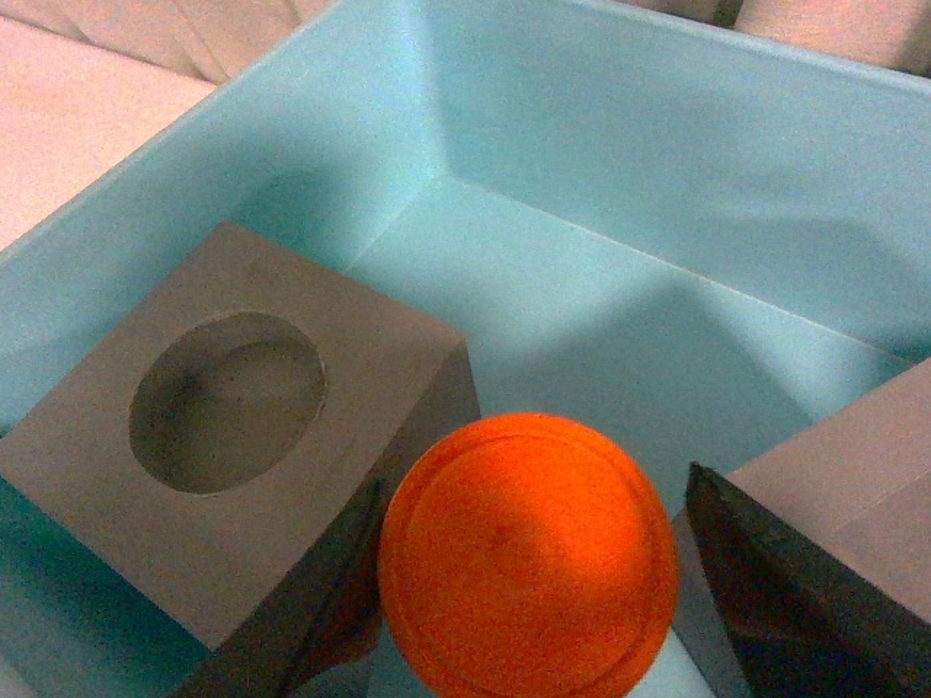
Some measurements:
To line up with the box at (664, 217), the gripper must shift right.
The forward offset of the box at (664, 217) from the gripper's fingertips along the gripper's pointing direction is 0.170 m.
